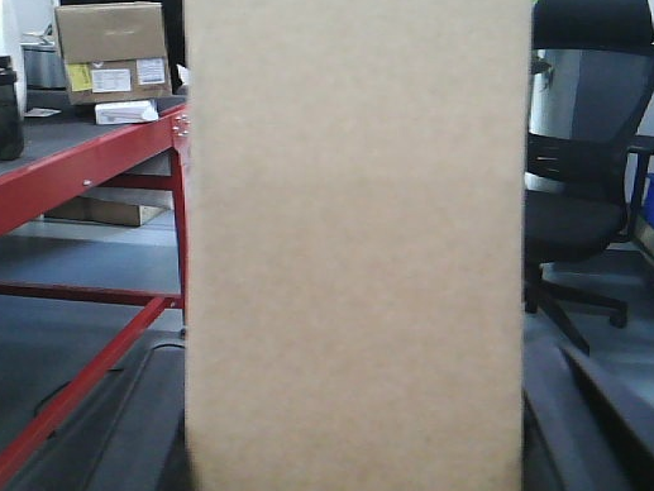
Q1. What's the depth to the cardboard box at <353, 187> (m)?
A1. The depth is 0.082m.

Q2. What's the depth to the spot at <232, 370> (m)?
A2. The depth is 0.085m.

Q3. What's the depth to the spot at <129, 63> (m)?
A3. The depth is 1.706m.

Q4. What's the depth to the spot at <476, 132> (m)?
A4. The depth is 0.081m.

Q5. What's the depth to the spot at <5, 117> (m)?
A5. The depth is 1.279m.

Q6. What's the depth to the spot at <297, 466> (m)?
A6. The depth is 0.086m.

